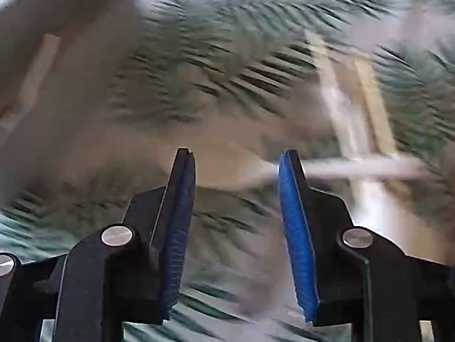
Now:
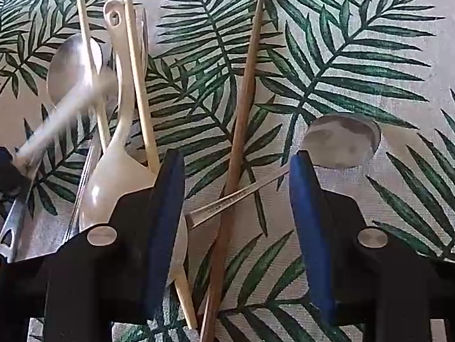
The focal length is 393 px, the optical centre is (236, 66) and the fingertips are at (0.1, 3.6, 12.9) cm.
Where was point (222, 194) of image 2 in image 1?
[454, 235]
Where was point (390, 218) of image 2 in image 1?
out of view
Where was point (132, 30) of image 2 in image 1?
[375, 88]
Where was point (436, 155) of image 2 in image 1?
out of view
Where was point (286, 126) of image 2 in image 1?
out of view
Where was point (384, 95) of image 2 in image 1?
out of view
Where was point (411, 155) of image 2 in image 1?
out of view
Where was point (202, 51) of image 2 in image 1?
[418, 113]
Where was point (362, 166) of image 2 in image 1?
out of view
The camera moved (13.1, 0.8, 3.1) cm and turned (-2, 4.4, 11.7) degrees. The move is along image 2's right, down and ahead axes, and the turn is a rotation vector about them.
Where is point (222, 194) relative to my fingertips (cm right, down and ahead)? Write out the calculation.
Match in image 1: (454, 235)
Lens distortion: too large to triangulate
Estimated depth ≈ 17.3 cm
Right of the camera ≈ -0.7 cm
Down from the camera ≈ 5.9 cm
From the fingertips = (right, down, depth) - fingertips = (-0.7, 5.9, 17.3) - (0.1, 3.6, 12.9) = (-0.8, 2.3, 4.4) cm
Between the fingers? no
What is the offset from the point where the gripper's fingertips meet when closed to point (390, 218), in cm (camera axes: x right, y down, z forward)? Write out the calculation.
Match in image 1: out of view, so can't triangulate
Estimated depth ≈ 15.0 cm
Right of the camera ≈ 6.6 cm
Down from the camera ≈ 6.5 cm
From the fingertips = (right, down, depth) - fingertips = (6.6, 6.5, 15.0) - (0.1, 3.6, 12.9) = (6.5, 2.9, 2.1) cm
Between the fingers? no
